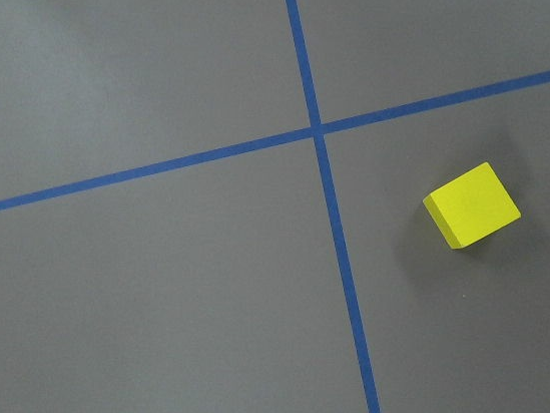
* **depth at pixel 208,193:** 45.8 centimeters.
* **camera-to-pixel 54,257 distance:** 48.2 centimeters.
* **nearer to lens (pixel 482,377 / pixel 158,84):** Pixel 482,377.
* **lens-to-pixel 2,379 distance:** 48.0 centimeters.
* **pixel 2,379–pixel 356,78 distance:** 46.9 centimeters.
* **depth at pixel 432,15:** 43.3 centimeters.
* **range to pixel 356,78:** 44.1 centimeters.
